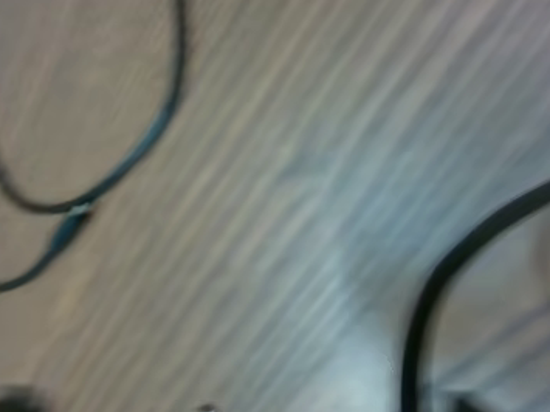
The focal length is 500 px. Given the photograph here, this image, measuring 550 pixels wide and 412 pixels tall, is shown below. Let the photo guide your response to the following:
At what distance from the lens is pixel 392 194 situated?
6.69 inches

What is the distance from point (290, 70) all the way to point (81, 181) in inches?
4.77

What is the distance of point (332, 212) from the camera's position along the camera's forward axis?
180 mm

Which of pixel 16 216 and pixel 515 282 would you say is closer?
pixel 515 282

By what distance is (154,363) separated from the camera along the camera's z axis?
219 millimetres

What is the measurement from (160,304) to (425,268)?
0.115m

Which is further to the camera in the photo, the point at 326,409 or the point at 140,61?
the point at 140,61

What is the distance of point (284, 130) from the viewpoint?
0.191m

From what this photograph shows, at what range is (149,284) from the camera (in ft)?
0.726

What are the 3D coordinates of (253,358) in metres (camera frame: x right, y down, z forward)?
(-0.009, 0.060, 0.195)

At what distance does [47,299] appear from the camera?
256 millimetres

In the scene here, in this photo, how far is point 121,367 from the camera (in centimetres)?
22.9

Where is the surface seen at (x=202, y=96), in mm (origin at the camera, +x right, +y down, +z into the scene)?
(-30, -45, 209)

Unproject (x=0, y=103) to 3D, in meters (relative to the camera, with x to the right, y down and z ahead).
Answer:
(-0.156, -0.059, 0.278)

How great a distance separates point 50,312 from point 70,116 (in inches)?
4.01

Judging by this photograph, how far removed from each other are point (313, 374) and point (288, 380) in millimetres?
11

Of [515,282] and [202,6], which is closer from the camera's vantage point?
[515,282]

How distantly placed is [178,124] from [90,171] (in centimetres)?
5.8

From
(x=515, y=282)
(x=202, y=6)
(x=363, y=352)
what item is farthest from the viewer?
(x=202, y=6)

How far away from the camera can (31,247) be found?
0.861 feet

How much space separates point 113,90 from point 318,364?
0.154 m

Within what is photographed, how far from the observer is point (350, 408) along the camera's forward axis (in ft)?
0.573

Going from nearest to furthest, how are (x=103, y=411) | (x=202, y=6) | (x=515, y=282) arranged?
(x=515, y=282)
(x=202, y=6)
(x=103, y=411)
